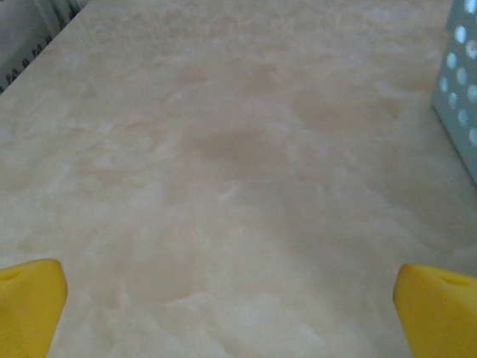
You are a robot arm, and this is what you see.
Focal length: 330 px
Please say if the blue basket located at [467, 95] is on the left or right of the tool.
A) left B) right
B) right
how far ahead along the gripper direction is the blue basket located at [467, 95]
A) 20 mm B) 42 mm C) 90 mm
C) 90 mm
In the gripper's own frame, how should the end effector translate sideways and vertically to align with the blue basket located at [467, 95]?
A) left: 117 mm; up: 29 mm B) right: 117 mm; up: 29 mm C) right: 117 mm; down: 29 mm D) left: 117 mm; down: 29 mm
B) right: 117 mm; up: 29 mm
